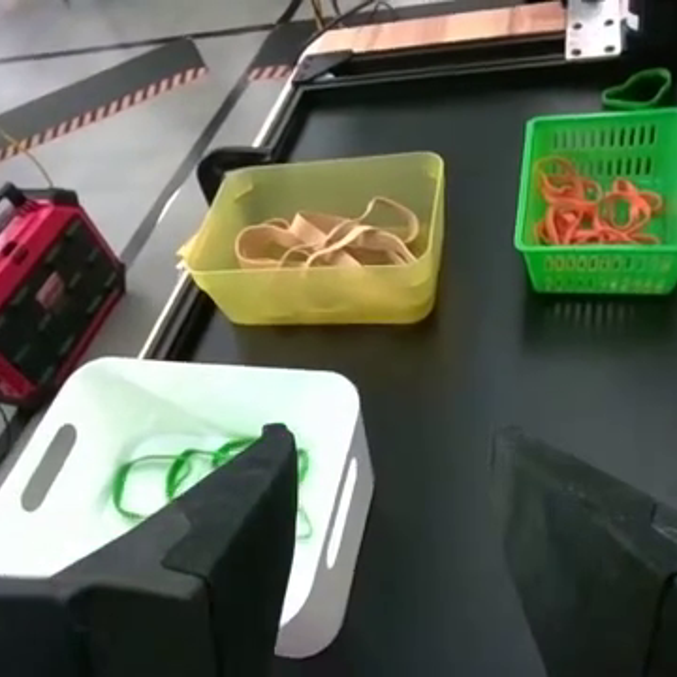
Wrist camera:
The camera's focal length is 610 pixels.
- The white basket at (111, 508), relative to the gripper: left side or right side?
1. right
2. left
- 2
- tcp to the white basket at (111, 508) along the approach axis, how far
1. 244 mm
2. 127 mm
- 1
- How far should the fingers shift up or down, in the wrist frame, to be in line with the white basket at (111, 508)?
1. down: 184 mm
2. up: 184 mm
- 1
